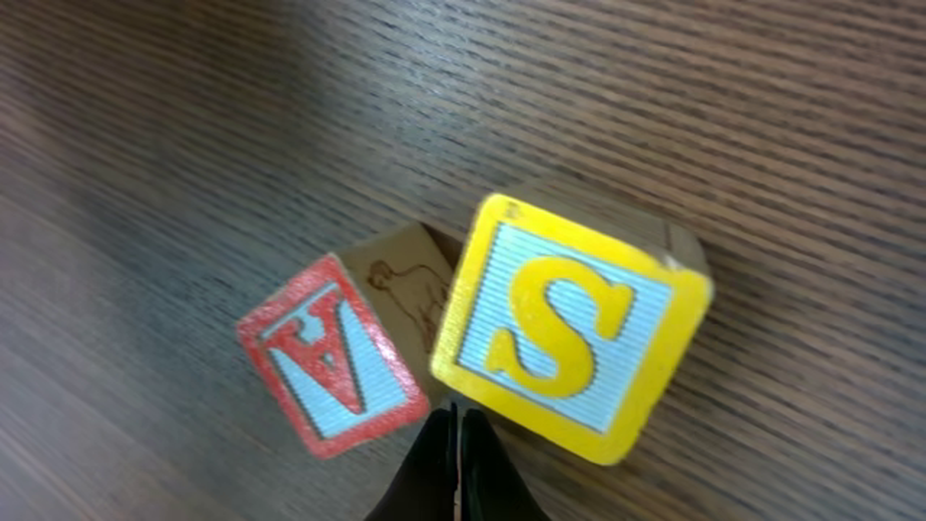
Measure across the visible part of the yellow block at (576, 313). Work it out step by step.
Actual span ≈ 2.9 cm
Edge pixels: (464, 254), (675, 365)
Apparent span = √((675 − 464)² + (365 − 254)²) = 238 px
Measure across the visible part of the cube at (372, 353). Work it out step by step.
Actual span ≈ 2.9 cm
Edge pixels: (320, 260), (412, 422)
Apparent span = √((412 − 320)² + (422 − 260)²) = 186 px
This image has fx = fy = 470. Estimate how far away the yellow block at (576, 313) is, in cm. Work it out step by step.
Distance = focal length × actual span ÷ apparent span = 470 × 2.9 ÷ 238 = 5.7 cm
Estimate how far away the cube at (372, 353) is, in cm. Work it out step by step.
Distance = focal length × actual span ÷ apparent span = 470 × 2.9 ÷ 186 = 7.3 cm
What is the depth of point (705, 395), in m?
0.08
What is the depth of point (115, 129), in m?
0.13
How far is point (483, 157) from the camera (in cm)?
9.0
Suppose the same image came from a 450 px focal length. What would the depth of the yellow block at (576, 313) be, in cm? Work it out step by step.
Distance = focal length × actual span ÷ apparent span = 450 × 2.9 ÷ 238 = 5.5 cm
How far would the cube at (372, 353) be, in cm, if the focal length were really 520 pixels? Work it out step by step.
Distance = focal length × actual span ÷ apparent span = 520 × 2.9 ÷ 186 = 8.1 cm
